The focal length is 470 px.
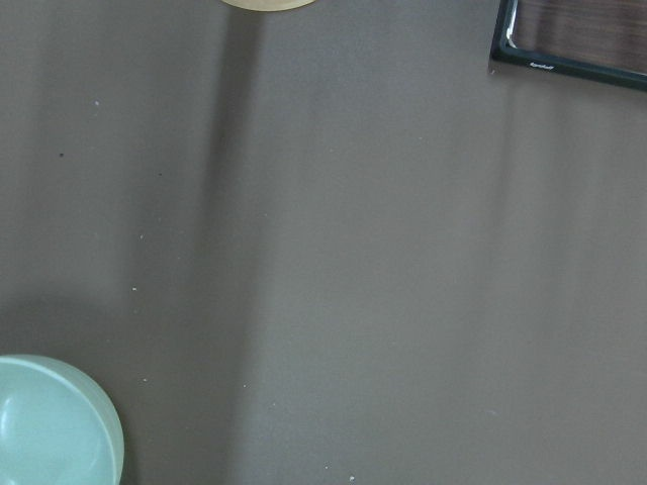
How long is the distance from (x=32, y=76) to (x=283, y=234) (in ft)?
0.666

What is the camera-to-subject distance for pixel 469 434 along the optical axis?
1.082 feet

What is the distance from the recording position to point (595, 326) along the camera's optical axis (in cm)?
32.8

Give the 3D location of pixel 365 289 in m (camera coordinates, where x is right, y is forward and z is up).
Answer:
(0.028, 0.326, -0.034)

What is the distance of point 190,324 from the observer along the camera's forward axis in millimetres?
326

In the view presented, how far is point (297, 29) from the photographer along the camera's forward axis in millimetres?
320

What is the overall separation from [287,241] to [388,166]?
8.7cm

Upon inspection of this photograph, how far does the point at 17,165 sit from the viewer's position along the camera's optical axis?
321 millimetres

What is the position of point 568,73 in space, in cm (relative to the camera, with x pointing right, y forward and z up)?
(16.7, 32.0, 11.5)

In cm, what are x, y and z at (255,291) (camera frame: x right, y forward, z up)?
(-4.8, 32.5, -3.5)

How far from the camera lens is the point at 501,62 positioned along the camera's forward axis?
1.053 ft

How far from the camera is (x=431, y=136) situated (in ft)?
1.059

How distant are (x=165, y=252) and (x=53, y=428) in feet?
0.480

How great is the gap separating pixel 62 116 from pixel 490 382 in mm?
350

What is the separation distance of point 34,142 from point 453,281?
304mm

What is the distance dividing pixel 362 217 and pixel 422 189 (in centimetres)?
4.6

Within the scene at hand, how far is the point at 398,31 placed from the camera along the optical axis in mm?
321

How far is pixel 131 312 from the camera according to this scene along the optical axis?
0.325 meters
